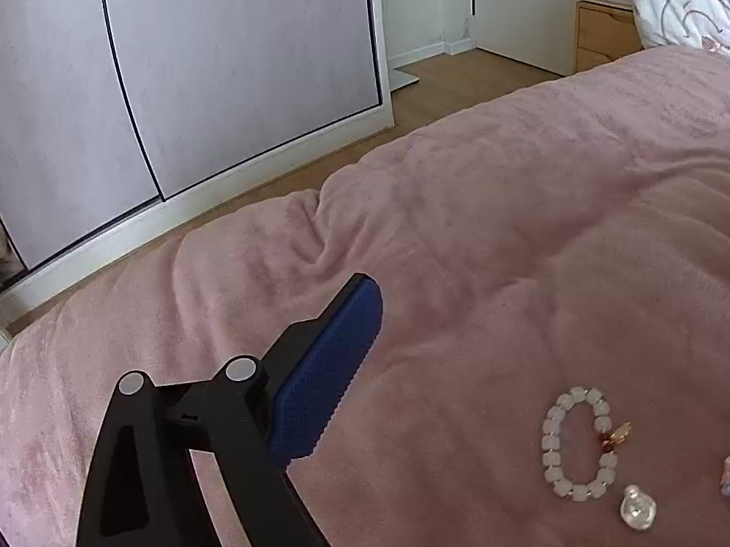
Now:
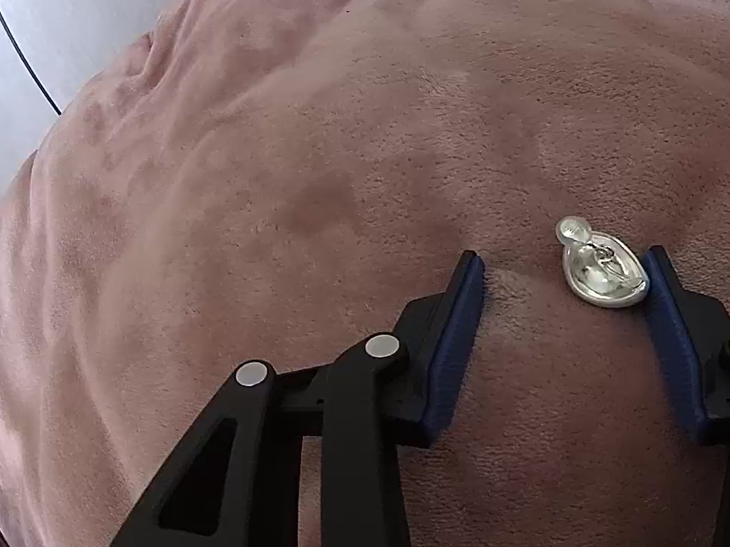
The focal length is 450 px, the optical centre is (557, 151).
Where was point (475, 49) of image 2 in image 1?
[587, 372]
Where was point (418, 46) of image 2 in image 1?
[553, 358]
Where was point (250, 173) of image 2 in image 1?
[444, 416]
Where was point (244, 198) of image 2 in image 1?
[441, 431]
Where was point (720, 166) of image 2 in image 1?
[698, 471]
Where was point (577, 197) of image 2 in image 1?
[628, 475]
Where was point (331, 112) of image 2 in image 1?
[499, 393]
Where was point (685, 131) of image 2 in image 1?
[687, 450]
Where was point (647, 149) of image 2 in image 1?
[666, 457]
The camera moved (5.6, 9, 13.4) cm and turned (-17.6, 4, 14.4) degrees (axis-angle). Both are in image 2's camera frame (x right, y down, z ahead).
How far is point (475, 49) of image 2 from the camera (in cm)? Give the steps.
In image 1: (587, 372)
Lens distortion: too large to triangulate
Depth ≈ 16.8 cm
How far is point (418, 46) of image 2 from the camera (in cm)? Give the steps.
In image 1: (553, 358)
Lens distortion: too large to triangulate
Depth ≈ 17.1 cm
